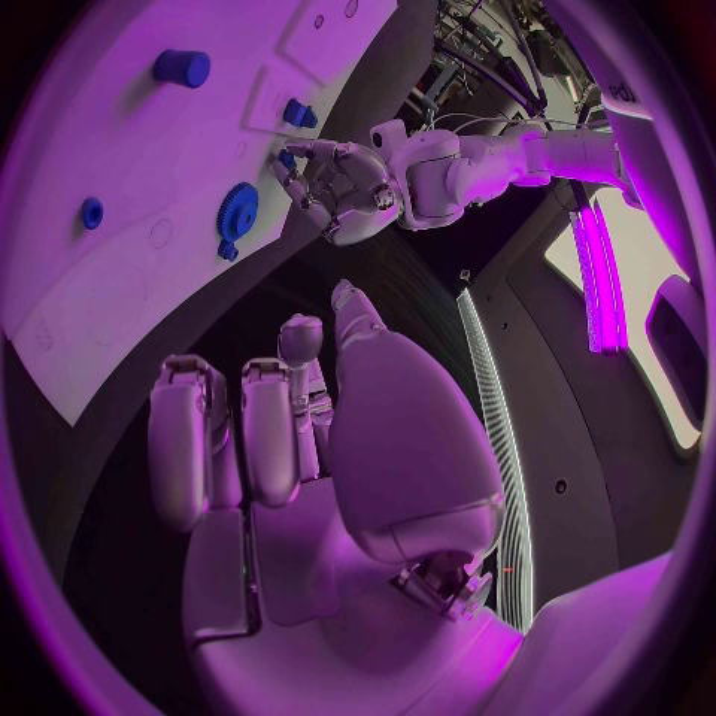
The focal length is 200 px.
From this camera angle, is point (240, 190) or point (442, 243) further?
point (442, 243)

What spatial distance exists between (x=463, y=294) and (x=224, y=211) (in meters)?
3.415

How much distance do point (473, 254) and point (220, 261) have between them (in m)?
3.396

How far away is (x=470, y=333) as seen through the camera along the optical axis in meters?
2.434

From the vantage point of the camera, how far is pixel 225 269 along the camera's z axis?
0.248 m

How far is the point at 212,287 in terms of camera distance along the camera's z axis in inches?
9.88

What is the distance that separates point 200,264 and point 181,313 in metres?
0.066

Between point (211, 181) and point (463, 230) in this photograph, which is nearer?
point (211, 181)

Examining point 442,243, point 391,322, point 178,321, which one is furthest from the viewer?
point 442,243

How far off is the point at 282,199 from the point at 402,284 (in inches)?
63.57

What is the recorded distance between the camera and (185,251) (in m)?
0.152

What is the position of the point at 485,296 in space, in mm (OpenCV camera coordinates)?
(1901, -708, 2456)

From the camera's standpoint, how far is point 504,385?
5.510 ft

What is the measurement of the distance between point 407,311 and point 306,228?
1.216 meters

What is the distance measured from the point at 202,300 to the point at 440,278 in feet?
10.639

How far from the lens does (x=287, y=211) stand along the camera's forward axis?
32.3cm

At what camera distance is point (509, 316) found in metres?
1.947

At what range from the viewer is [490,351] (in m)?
2.020

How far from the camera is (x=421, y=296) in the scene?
1.941 metres

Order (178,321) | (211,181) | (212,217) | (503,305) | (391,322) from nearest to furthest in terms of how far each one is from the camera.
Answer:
(211,181) → (212,217) → (178,321) → (391,322) → (503,305)

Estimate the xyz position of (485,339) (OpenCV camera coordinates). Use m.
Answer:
(1.636, -0.181, 2.154)

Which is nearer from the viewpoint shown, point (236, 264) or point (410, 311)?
point (236, 264)

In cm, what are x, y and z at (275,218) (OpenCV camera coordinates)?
(-13.5, -19.3, 30.1)
